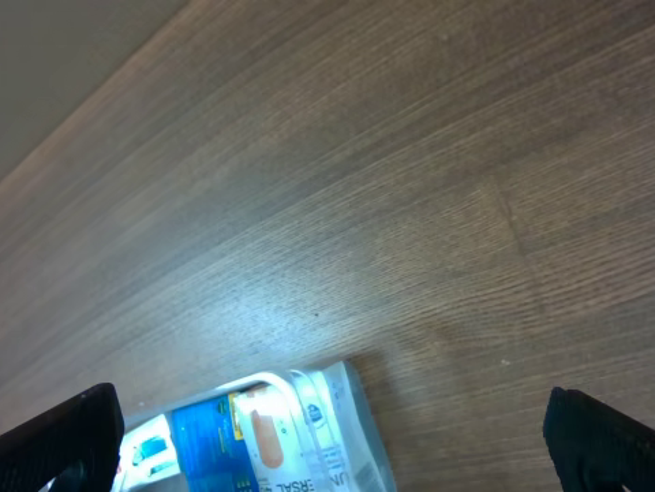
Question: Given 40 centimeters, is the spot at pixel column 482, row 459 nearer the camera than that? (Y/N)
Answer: Y

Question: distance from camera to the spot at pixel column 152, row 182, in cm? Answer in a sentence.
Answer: The range from the camera to the spot at pixel column 152, row 182 is 44.0 centimeters.

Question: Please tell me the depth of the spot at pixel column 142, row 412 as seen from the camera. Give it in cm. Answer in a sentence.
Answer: The camera is separated from the spot at pixel column 142, row 412 by 43.8 centimeters.

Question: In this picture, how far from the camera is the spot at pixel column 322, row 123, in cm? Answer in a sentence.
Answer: The range from the camera to the spot at pixel column 322, row 123 is 34.8 centimeters.

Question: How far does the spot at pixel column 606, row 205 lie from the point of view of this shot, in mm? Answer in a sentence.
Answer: From the viewpoint of this photo, the spot at pixel column 606, row 205 is 253 millimeters away.

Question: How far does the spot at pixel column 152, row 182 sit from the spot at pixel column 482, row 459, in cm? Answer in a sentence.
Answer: The segment joining the spot at pixel column 482, row 459 and the spot at pixel column 152, row 182 has a length of 37.3 centimeters.

